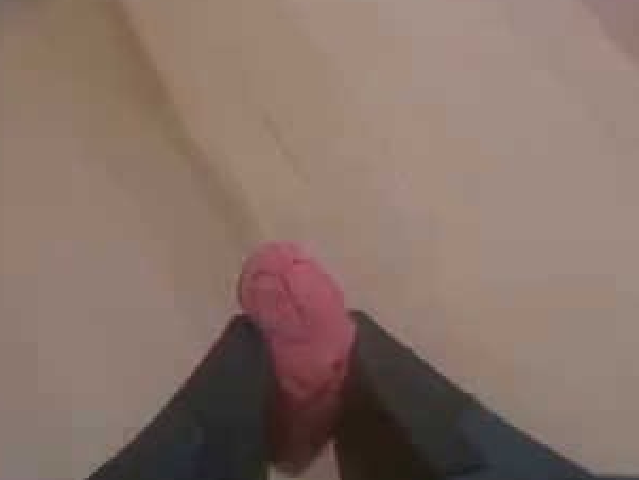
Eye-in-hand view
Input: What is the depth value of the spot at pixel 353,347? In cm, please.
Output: 9.4 centimeters.
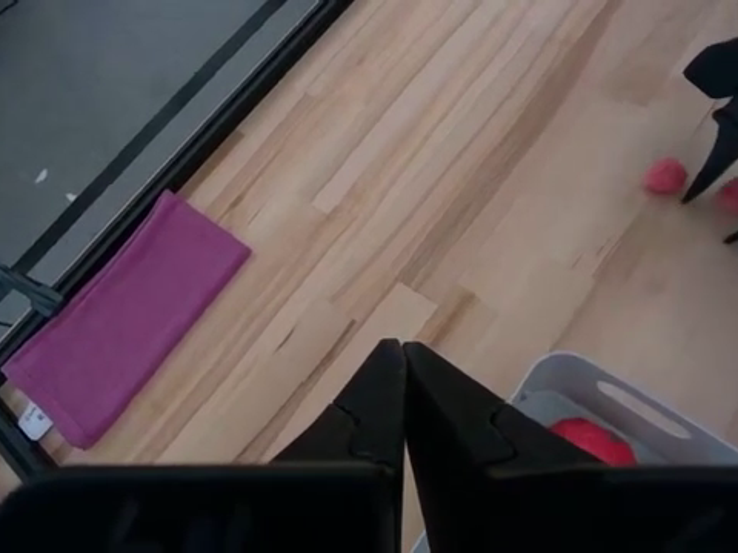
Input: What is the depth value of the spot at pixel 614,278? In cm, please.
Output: 41.2 centimeters.
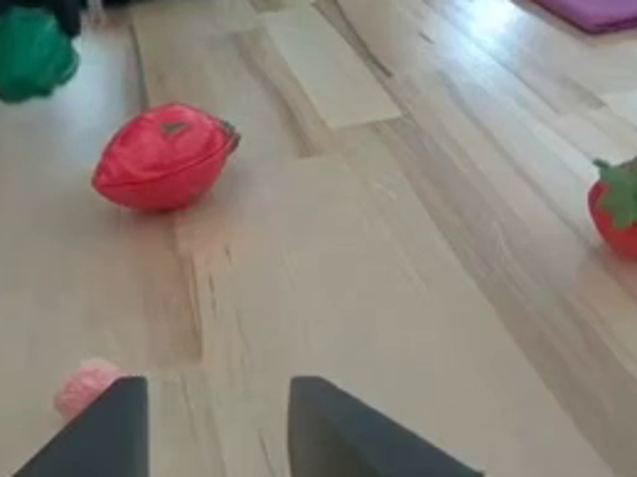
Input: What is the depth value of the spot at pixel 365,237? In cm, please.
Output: 36.5 centimeters.
